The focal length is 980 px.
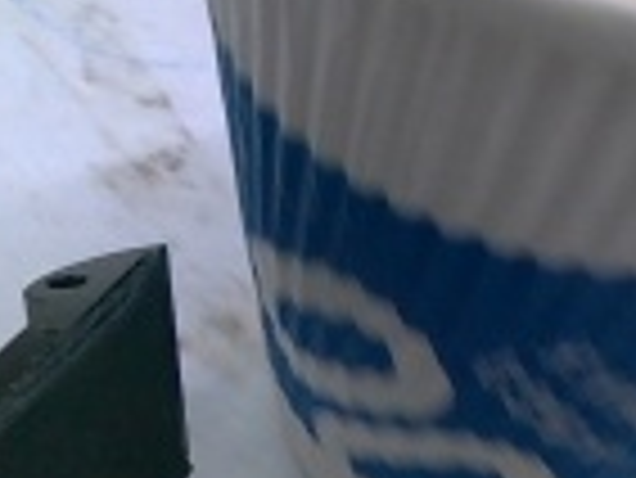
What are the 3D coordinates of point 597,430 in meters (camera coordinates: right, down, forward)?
(0.028, 0.019, 0.094)

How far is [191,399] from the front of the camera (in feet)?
0.462

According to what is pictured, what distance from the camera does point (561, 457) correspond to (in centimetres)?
9.8

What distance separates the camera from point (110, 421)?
8.8 centimetres

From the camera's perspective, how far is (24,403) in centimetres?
7.4

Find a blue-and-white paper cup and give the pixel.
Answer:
(570, 133)

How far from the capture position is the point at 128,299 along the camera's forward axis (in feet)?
0.307

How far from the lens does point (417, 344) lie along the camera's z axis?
89 mm

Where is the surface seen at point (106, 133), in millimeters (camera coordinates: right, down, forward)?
(-36, -18, 179)

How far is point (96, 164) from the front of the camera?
0.568 ft

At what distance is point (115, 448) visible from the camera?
8.8 cm
